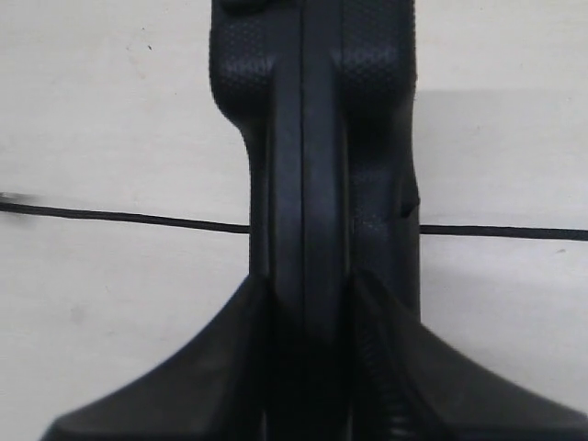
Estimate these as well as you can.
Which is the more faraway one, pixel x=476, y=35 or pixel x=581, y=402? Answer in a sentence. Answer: Comparing pixel x=476, y=35 with pixel x=581, y=402, the object at greater depth is pixel x=476, y=35.
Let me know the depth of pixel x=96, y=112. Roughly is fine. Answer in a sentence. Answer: In this image, the depth of pixel x=96, y=112 is roughly 41 cm.
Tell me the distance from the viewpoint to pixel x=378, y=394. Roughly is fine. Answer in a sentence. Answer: The camera is separated from pixel x=378, y=394 by 9 cm.
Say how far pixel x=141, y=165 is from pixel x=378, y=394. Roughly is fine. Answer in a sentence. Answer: A string stretched from pixel x=141, y=165 to pixel x=378, y=394 would measure 34 cm.
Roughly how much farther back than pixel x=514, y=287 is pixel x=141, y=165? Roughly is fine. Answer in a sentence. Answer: The depth gap between pixel x=514, y=287 and the farther pixel x=141, y=165 is 10 cm.
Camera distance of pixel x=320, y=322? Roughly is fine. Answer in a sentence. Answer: Measured from the camera, pixel x=320, y=322 is 11 cm away.
